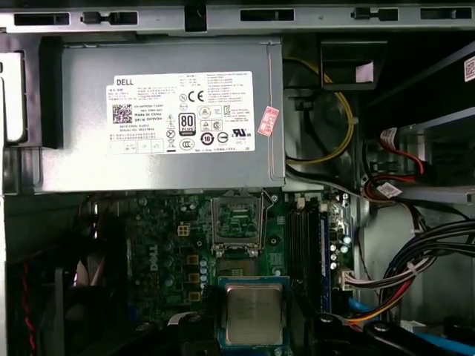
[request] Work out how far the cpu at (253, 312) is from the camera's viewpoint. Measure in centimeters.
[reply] It's roughly 15 cm from the lens.
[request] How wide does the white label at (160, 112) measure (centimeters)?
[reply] It measures about 4 cm.
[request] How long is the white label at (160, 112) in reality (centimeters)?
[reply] About 8 cm.
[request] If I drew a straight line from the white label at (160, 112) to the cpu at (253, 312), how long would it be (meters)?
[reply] About 0.12 m.
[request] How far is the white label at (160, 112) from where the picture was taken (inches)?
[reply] 6 in, roughly.
